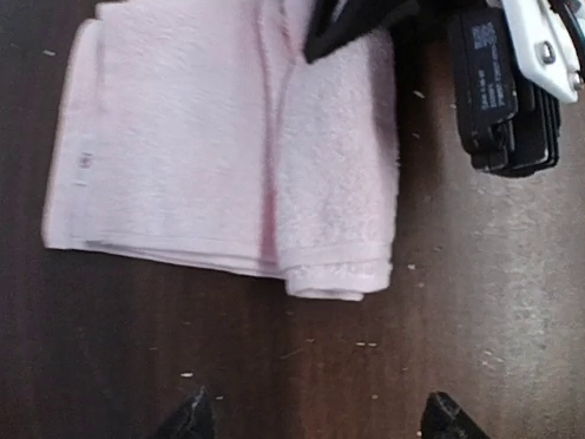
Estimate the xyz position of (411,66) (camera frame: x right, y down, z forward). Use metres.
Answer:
(0.064, -0.084, 0.200)

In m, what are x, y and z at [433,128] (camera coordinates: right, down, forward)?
(0.073, -0.047, 0.194)

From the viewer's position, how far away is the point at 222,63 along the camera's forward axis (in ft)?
0.699

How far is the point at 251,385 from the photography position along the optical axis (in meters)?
0.193

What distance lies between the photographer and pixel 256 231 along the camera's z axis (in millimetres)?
196

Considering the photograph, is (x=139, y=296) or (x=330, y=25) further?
(x=139, y=296)

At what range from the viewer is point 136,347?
8.12 inches

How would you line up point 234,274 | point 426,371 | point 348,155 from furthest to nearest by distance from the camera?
point 234,274
point 426,371
point 348,155

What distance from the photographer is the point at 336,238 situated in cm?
15.1

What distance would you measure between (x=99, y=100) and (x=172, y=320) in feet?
0.477

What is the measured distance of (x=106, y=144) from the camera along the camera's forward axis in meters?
0.224

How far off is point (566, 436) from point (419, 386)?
0.312 ft

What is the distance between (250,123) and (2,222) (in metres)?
0.198

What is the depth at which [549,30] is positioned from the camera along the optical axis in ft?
0.288

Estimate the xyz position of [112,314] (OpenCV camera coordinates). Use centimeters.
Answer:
(-10.5, 5.5, 21.1)

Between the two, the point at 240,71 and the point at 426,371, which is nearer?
the point at 426,371

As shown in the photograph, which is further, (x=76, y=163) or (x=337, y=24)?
(x=76, y=163)

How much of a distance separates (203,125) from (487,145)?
155mm

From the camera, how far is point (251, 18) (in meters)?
0.211

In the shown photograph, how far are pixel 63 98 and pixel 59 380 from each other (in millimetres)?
189

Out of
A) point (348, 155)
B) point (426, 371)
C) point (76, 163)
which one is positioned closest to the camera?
point (348, 155)

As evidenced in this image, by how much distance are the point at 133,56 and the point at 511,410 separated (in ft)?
0.988

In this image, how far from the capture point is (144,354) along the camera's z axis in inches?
8.06
